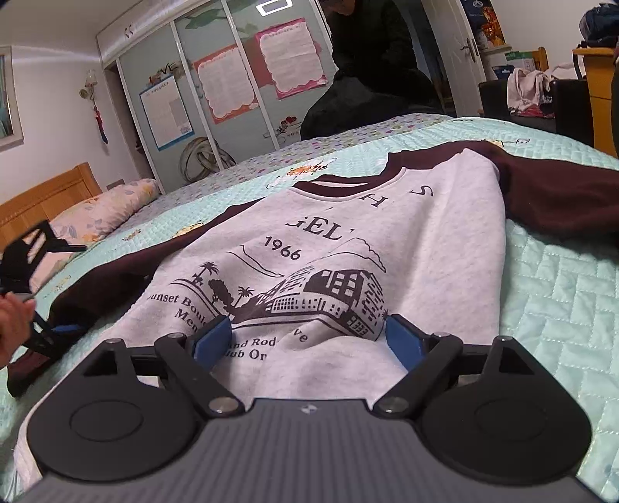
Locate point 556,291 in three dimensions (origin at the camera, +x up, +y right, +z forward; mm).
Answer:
(-23, 147, 124)

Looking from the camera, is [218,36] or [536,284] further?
[218,36]

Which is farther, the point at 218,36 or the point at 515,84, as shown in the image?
the point at 218,36

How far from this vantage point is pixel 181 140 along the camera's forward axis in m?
2.36

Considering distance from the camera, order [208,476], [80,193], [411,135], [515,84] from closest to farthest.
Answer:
[208,476]
[411,135]
[515,84]
[80,193]

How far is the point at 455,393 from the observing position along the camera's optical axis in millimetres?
56

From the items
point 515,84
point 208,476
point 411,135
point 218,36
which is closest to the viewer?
point 208,476

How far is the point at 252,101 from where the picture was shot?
2.19m

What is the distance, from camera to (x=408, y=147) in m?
0.58

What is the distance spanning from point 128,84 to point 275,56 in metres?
1.52

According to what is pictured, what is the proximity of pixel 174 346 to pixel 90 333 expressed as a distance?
0.33 metres

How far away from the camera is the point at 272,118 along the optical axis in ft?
7.41

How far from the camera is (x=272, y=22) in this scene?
1849mm

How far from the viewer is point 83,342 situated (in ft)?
0.90

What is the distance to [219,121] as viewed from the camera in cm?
228.4

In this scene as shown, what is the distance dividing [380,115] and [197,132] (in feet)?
5.94

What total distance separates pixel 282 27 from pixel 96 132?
1.86m

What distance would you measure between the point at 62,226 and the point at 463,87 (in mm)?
3326

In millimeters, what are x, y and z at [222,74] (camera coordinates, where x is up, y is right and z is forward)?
(1543, -756, 2083)

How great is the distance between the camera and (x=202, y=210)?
69.6cm

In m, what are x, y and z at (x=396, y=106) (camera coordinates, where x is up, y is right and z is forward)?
(0.674, 0.398, 1.174)

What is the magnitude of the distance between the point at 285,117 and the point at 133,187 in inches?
53.55

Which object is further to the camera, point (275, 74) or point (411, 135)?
point (275, 74)
